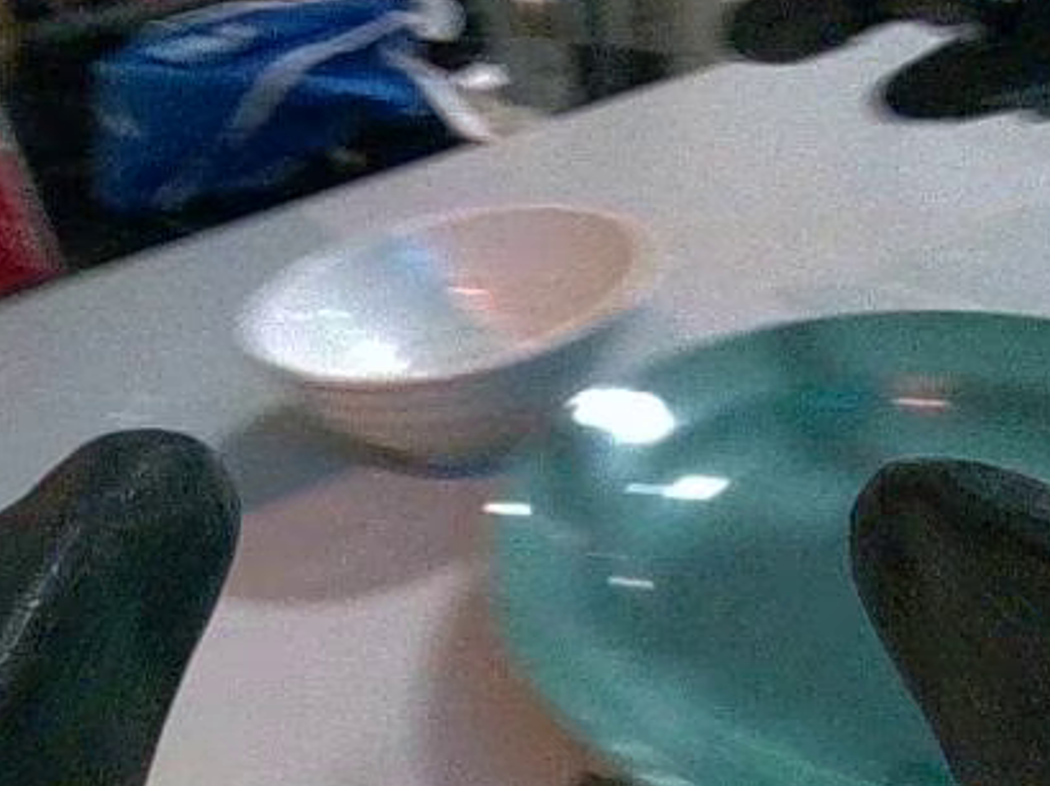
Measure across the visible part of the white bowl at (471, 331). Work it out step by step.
Physical size ≈ 13.0 cm
Edge pixels: (299, 389), (649, 273)
Size in pixels = √((649 - 299)² + (389 - 273)²) = 369 px
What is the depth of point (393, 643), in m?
0.312
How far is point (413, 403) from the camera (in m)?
0.344
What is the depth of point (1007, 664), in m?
0.078
